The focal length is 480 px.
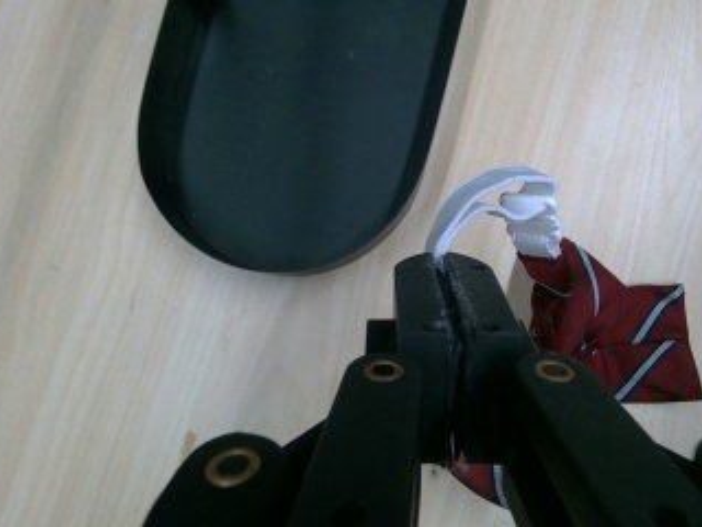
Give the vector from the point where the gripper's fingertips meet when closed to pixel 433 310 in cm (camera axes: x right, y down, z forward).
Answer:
(-0.6, 0.1, -2.6)

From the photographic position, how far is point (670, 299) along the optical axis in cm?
24.0

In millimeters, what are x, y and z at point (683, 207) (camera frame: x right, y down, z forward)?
(182, -31, 244)

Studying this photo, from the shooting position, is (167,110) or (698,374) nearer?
(698,374)

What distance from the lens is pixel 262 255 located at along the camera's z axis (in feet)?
0.898

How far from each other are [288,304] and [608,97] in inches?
8.43

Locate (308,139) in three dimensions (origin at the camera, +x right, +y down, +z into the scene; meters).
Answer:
(-0.024, -0.070, 0.274)

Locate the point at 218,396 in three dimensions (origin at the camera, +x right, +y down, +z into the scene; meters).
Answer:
(-0.073, 0.074, 0.273)

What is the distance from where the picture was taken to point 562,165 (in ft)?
0.836

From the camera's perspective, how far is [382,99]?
0.270 metres

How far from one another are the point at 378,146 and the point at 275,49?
3.29 inches

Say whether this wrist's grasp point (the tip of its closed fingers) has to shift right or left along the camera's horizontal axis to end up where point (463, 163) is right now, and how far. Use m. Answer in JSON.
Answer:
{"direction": "right", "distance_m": 0.043}

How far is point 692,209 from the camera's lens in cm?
24.3

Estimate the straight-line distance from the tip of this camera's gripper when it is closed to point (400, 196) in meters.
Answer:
0.159

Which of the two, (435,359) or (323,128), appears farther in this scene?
(323,128)

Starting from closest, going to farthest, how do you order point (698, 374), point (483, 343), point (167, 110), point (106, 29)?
point (483, 343) < point (698, 374) < point (167, 110) < point (106, 29)

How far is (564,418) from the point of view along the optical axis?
6.0 centimetres

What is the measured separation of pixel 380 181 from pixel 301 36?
9.7 centimetres

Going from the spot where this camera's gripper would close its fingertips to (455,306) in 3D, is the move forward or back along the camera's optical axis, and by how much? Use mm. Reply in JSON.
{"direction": "back", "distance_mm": 20}

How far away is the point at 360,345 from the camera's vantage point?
10.35 inches

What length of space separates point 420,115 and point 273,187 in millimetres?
93

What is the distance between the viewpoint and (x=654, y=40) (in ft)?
0.829

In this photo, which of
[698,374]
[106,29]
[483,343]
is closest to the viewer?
[483,343]

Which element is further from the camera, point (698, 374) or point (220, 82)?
point (220, 82)

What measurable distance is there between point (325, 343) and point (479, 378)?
19.3cm

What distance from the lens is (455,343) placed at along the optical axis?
0.269 feet

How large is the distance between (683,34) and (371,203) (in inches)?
7.91
